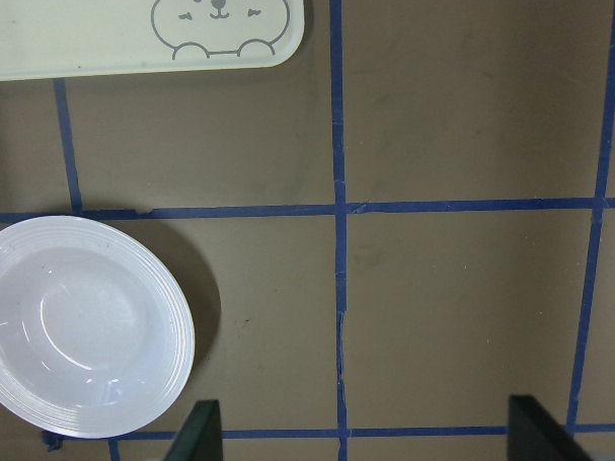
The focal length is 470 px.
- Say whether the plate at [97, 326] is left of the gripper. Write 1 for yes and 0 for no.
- 1
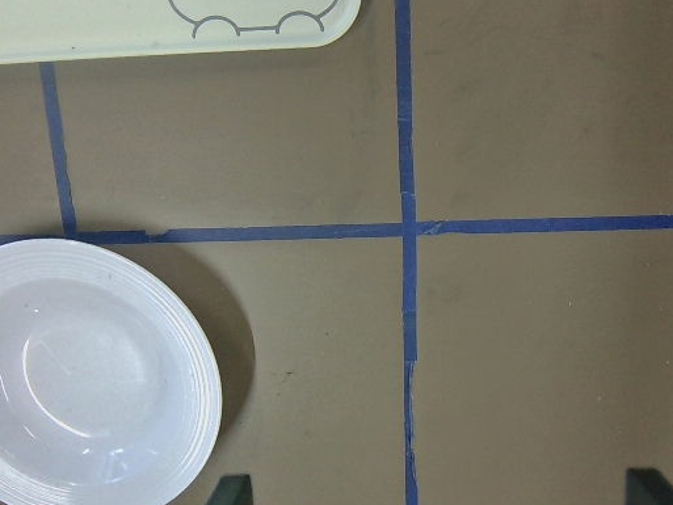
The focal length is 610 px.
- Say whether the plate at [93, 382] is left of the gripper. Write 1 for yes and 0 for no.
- 1
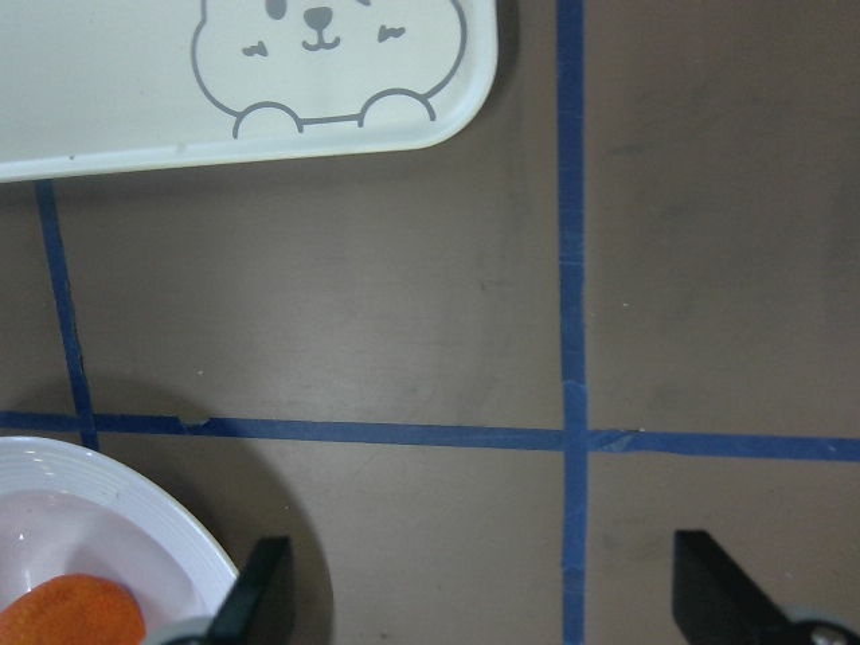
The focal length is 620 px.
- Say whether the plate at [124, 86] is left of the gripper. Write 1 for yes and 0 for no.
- 1
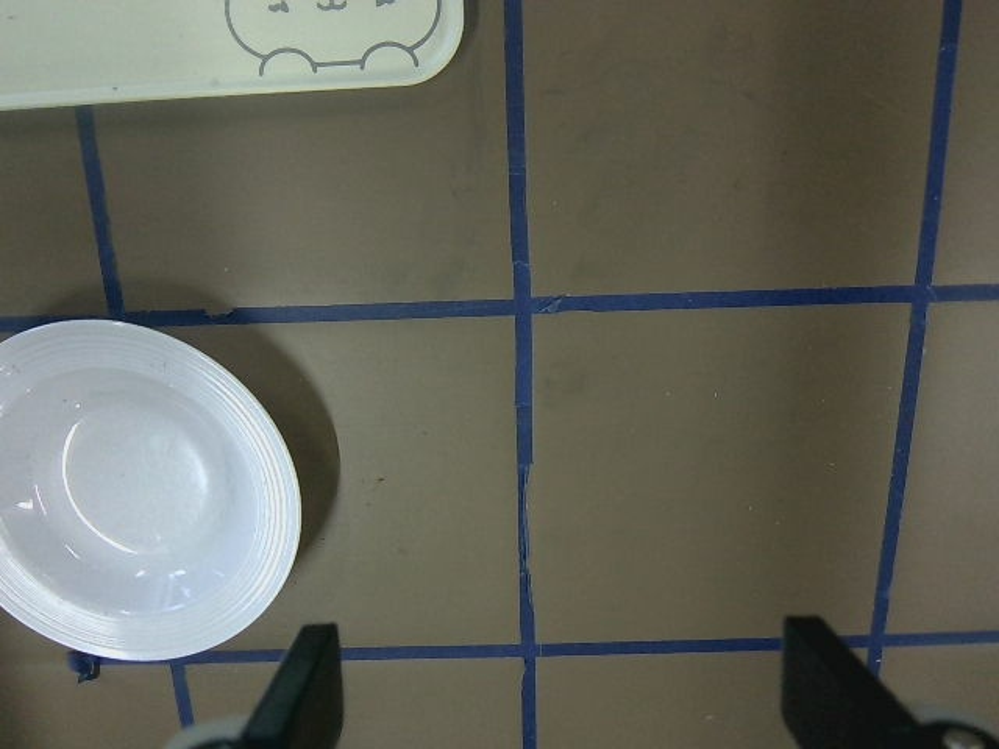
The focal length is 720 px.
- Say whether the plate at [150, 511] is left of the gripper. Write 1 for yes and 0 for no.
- 1
